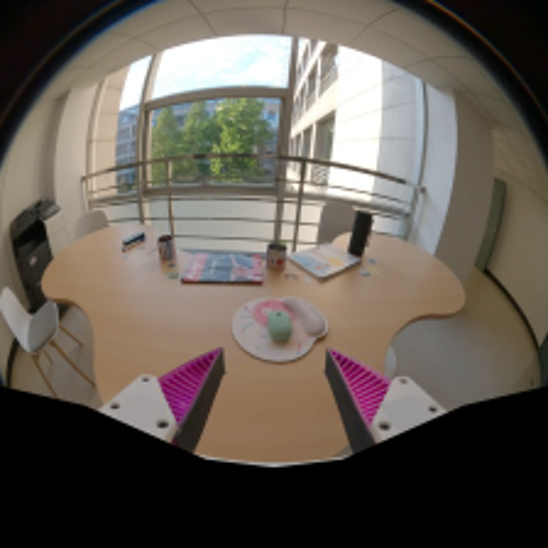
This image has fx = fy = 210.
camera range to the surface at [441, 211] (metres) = 1.58
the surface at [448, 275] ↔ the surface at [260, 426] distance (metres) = 1.20
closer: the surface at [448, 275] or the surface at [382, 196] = surface at [448, 275]
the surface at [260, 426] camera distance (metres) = 0.32
